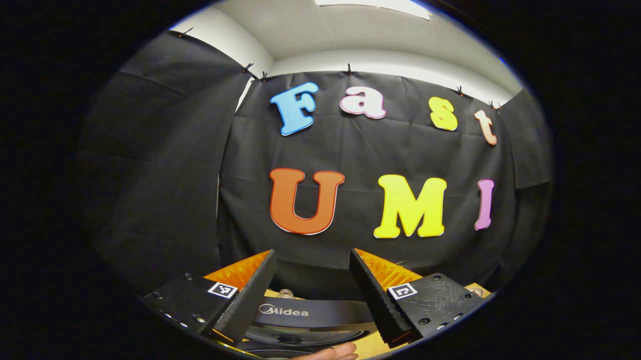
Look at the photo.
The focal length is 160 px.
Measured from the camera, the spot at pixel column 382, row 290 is 2.7 inches away.
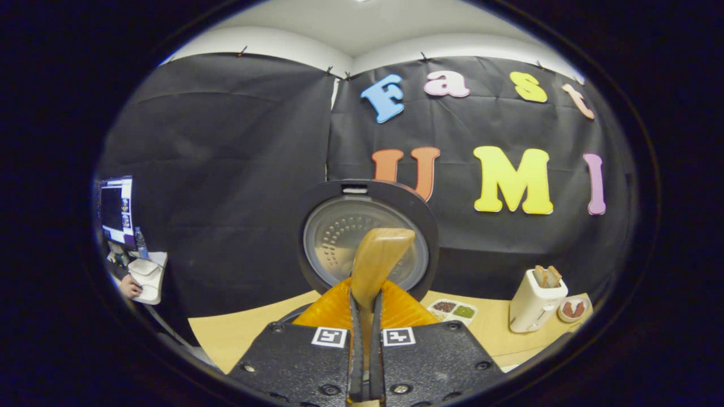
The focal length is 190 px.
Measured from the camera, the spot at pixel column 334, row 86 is 36.3 inches away.
